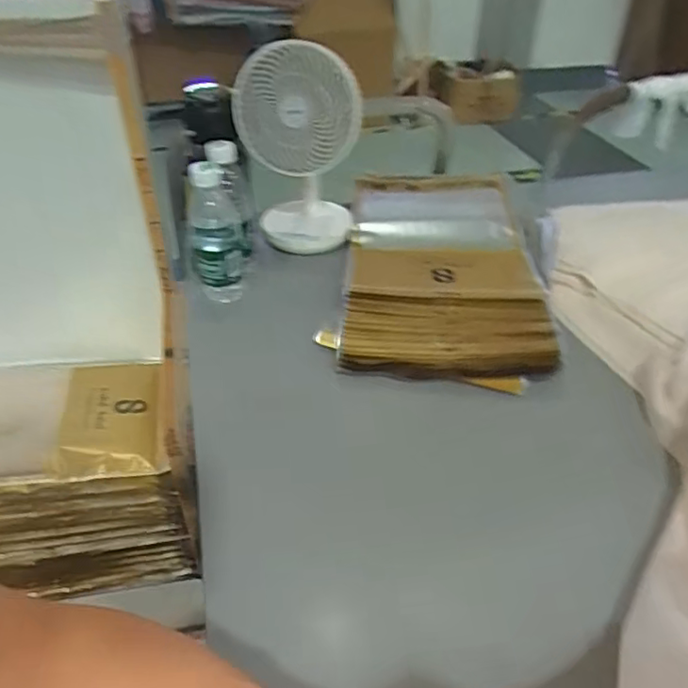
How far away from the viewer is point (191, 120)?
2.460 feet

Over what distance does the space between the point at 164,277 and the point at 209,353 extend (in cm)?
14.4

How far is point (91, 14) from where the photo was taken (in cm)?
56.9

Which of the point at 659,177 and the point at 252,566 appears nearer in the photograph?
the point at 252,566

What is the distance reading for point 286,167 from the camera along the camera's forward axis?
79.0 centimetres

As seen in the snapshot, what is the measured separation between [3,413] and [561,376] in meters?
0.679

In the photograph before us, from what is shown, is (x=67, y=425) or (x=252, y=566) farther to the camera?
(x=67, y=425)

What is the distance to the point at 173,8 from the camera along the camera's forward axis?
2336 millimetres

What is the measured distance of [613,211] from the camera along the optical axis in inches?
36.59

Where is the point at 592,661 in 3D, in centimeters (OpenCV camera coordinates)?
(17.6, 22.5, 42.1)

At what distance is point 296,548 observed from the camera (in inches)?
23.49

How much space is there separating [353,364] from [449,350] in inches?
4.24

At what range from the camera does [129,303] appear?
2.656 feet

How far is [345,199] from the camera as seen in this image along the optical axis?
0.998m

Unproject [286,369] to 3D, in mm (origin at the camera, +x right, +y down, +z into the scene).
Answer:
(-65, 30, 680)

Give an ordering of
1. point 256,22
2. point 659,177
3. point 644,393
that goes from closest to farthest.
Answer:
1. point 644,393
2. point 659,177
3. point 256,22

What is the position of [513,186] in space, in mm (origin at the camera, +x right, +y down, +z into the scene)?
(295, -276, 1037)

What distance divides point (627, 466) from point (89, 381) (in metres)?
0.692

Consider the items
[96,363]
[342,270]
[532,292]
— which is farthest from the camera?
[96,363]

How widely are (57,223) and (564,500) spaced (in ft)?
2.257

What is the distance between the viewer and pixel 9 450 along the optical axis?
70.9 centimetres

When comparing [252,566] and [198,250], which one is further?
[198,250]

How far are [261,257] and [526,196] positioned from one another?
19.44 inches
